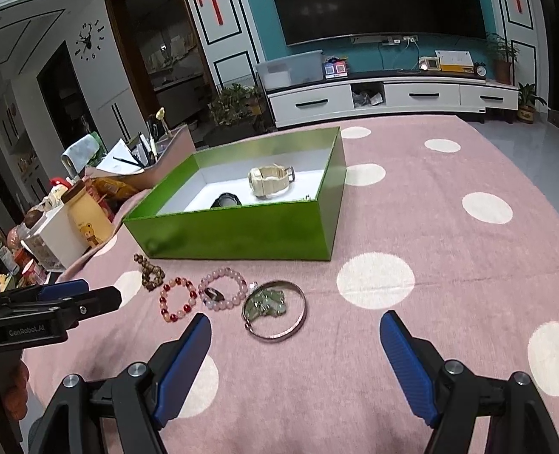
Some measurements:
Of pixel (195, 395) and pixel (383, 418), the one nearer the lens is pixel (383, 418).
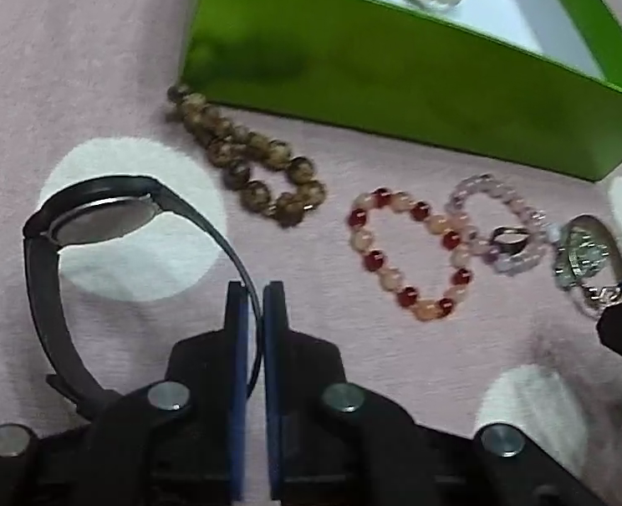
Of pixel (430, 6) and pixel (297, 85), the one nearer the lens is pixel (297, 85).
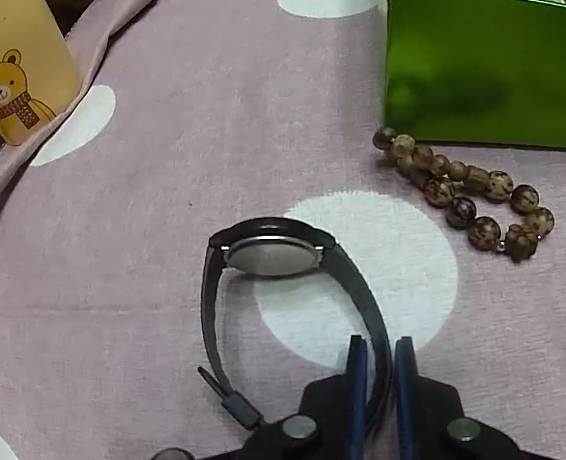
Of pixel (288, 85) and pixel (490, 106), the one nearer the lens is pixel (490, 106).
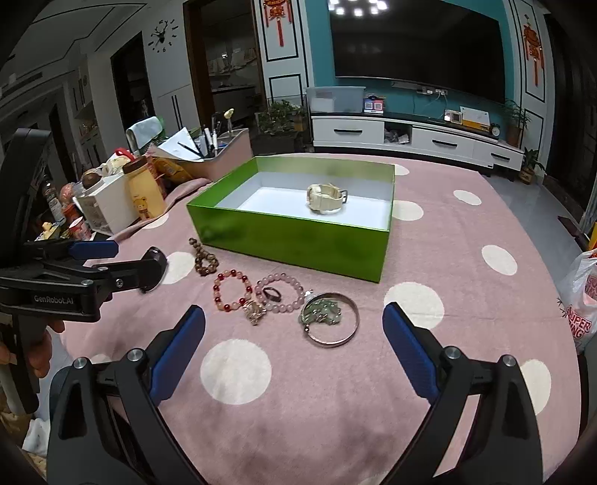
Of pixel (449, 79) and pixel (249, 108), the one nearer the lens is pixel (449, 79).
